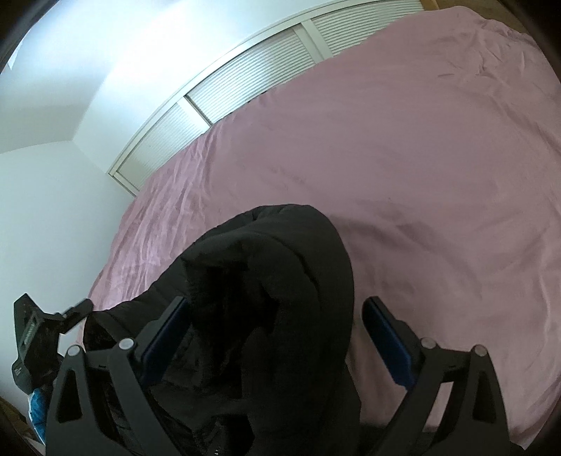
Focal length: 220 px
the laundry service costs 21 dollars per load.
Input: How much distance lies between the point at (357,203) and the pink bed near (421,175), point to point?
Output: My estimate is 8.4 cm.
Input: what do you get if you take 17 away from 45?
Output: 28
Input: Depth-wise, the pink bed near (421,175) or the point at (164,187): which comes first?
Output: the pink bed near (421,175)
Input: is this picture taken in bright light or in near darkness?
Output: bright light
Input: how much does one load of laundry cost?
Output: 21 dollars
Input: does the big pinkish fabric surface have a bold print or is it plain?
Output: it's plain, with just some soft wrinkles and no bold print.
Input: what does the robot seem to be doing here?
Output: handling or folding dark fabric
